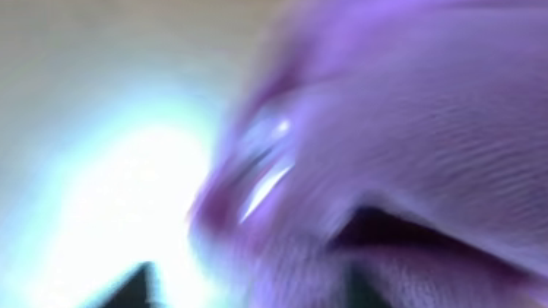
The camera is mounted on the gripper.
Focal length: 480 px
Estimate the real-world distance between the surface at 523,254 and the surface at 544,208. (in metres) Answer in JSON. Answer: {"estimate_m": 0.021}
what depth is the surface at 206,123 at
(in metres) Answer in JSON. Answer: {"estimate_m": 0.273}
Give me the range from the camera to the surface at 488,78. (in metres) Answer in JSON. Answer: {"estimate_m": 0.202}
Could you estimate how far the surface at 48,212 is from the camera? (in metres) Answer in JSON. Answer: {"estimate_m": 0.305}
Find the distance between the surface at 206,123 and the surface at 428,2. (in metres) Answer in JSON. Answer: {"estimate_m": 0.134}
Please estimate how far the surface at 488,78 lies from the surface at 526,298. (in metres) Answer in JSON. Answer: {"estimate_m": 0.117}
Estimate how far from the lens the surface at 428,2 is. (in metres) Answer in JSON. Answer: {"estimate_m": 0.212}
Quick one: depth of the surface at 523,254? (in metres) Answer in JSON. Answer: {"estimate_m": 0.207}
